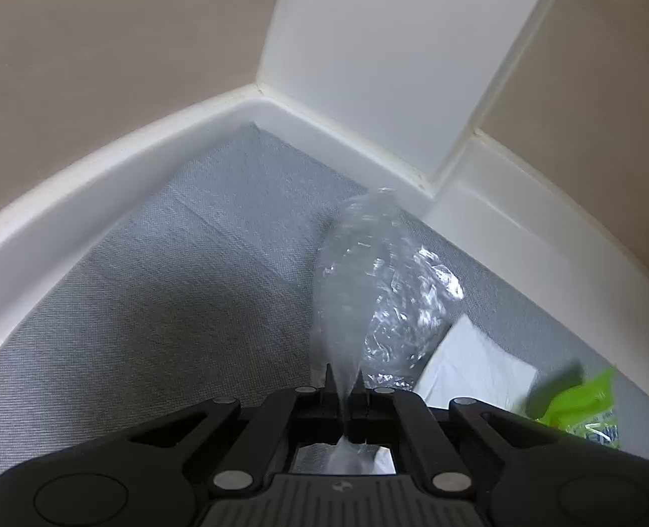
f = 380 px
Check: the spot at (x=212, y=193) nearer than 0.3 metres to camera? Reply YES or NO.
YES
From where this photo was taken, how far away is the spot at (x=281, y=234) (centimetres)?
19.0
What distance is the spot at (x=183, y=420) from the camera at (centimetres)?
8.0
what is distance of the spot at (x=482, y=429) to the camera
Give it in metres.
0.074
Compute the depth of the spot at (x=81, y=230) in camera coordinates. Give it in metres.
0.161
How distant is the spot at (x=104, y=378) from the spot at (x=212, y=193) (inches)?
4.3
